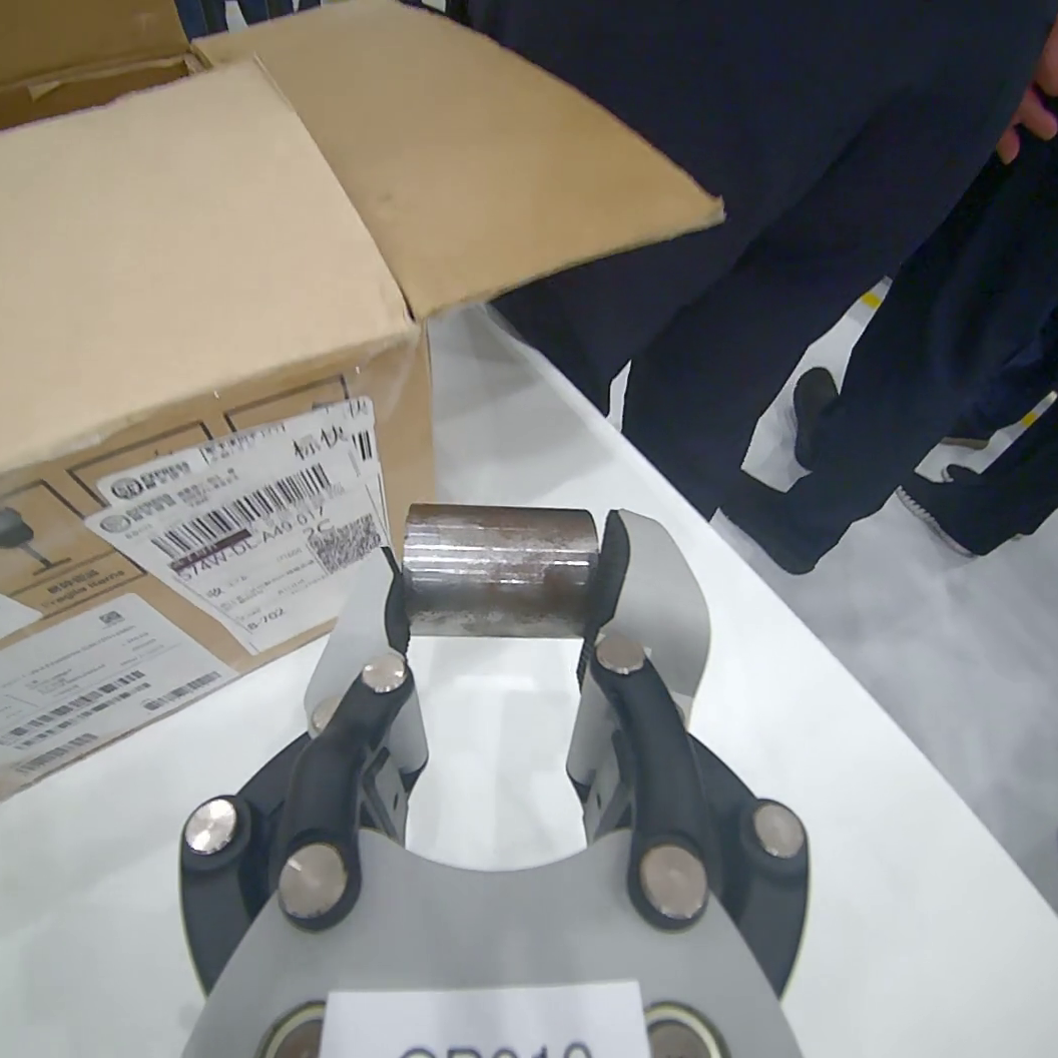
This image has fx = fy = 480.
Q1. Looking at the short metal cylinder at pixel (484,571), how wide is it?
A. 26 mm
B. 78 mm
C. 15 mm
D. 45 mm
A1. D. 45 mm

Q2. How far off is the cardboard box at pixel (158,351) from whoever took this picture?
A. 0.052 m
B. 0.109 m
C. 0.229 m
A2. B. 0.109 m

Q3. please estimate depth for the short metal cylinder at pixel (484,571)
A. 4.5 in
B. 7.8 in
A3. A. 4.5 in

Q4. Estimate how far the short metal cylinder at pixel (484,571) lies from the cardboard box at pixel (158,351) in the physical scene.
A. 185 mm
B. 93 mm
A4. B. 93 mm

